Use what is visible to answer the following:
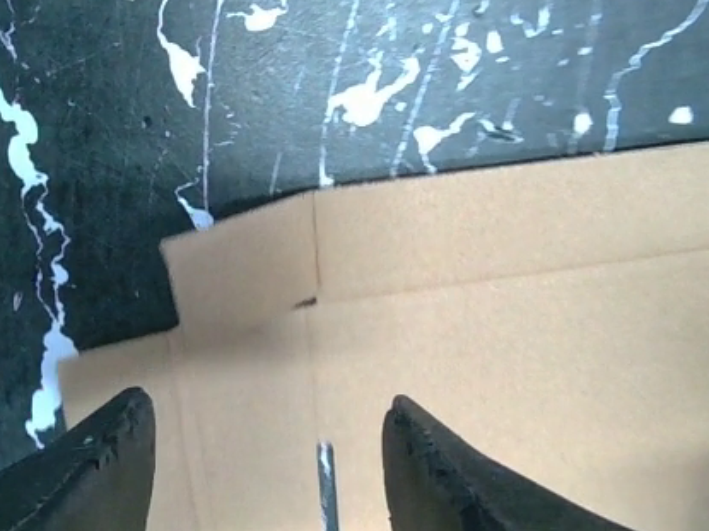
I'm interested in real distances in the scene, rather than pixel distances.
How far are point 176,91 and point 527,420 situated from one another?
0.129 metres

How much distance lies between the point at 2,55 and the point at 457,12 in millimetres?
101

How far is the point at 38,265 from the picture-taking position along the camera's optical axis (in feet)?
0.544

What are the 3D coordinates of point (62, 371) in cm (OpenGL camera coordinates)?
(-7.2, -2.6, -17.4)

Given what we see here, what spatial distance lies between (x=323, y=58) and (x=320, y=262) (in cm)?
4.7

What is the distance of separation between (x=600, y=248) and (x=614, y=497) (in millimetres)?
80

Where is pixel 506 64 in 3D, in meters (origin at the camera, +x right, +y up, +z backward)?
(0.035, 0.047, -0.181)

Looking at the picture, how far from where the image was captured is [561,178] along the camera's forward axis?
19.2 centimetres

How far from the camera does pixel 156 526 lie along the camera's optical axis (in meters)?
0.191

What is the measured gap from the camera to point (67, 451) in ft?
0.339

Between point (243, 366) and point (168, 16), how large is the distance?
8.4 centimetres

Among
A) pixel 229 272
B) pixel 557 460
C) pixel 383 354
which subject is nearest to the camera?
pixel 229 272

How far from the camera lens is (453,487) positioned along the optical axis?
0.095 metres

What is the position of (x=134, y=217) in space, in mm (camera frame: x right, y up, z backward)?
(-51, 11, -168)

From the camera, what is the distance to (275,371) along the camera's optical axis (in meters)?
0.188

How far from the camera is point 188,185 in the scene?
17.0 centimetres

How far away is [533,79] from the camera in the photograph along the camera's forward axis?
184 millimetres

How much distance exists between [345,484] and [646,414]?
0.090m

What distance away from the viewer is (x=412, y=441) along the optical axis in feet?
0.391

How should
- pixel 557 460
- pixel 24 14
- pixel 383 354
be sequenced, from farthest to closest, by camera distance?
pixel 557 460 > pixel 383 354 > pixel 24 14

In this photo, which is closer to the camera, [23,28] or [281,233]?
[23,28]

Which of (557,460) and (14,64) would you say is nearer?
(14,64)
